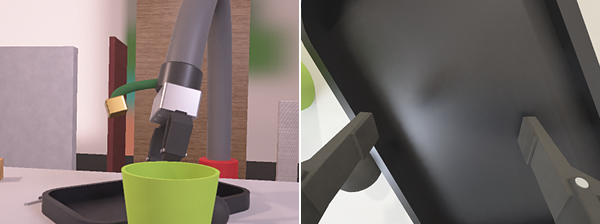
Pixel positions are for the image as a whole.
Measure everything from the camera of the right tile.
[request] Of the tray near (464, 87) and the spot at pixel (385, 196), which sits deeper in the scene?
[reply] the spot at pixel (385, 196)
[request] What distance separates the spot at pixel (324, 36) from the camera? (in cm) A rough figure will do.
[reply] 14 cm
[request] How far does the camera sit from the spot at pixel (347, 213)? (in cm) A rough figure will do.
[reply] 23 cm
